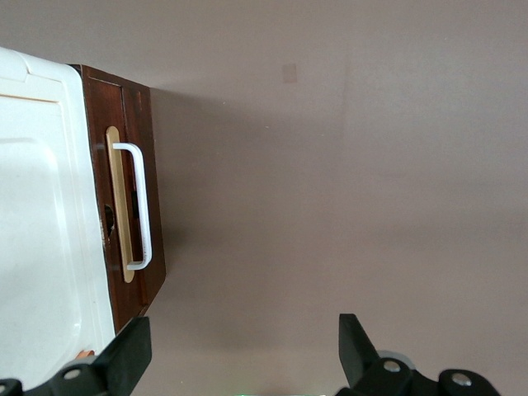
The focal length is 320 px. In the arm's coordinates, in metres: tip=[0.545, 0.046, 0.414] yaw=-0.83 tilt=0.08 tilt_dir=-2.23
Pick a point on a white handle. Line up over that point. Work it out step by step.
White handle: at (141, 207)
Spot straight below the gripper: (254, 176)
Offset right in the picture ≈ -0.144 m
Offset up in the picture ≈ -0.014 m
Picture right, in the arm's axes = (cos(yaw), sin(yaw)) = (cos(-0.83), sin(-0.83)) = (0.675, -0.738)
Picture up, in the arm's axes = (-sin(yaw), cos(yaw)) = (0.738, 0.675)
Move = offset right × picture right + offset up × picture up = -0.144 × (0.675, -0.738) + (-0.014) × (0.738, 0.675) = (-0.108, 0.097) m
Goal = tip + move = (0.545, 0.046) + (-0.108, 0.097) = (0.437, 0.143) m
Distance to move = √((-0.108)² + 0.097²) = 0.145 m
Lined up already (within 0.02 m)? 0.145 ≥ 0.02, so no
